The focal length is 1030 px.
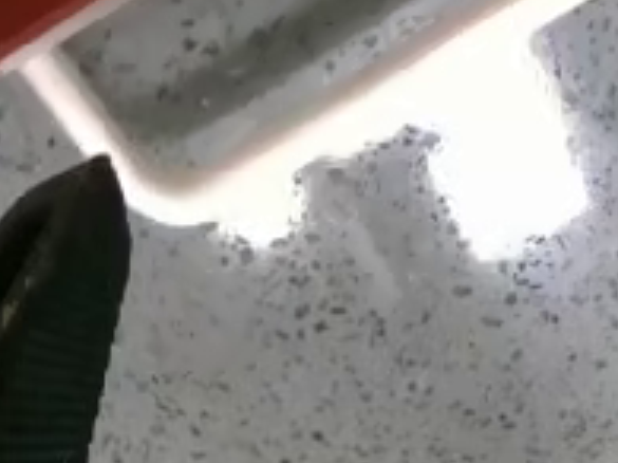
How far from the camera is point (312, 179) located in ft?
0.844

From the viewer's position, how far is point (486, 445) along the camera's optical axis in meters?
0.292

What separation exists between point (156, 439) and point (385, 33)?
123 millimetres

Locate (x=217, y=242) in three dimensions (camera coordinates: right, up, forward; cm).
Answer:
(-2.2, -0.3, 26.1)

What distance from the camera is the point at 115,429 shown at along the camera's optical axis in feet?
0.907

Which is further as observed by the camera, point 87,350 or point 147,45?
point 147,45

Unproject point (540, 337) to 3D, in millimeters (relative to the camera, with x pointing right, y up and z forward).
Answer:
(65, -30, 281)

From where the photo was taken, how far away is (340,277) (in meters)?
0.268

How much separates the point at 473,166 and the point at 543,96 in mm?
25

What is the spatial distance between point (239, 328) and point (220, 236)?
0.086 ft

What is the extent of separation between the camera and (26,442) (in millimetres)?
95

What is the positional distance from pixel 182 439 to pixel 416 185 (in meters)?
0.093

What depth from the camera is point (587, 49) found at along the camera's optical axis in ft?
0.826

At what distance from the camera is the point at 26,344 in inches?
3.72

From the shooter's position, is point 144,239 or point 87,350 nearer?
point 87,350

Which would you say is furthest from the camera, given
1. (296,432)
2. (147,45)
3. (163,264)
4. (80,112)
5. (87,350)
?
(296,432)

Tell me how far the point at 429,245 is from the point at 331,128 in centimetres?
6.2

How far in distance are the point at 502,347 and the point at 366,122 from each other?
9.3cm

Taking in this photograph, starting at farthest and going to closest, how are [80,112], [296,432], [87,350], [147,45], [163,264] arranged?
[296,432], [163,264], [147,45], [80,112], [87,350]

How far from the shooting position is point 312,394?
280 millimetres

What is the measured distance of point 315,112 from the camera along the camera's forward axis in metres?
0.219

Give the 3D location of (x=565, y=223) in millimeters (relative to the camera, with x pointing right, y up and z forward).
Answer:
(69, 2, 269)

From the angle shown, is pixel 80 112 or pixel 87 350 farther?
pixel 80 112
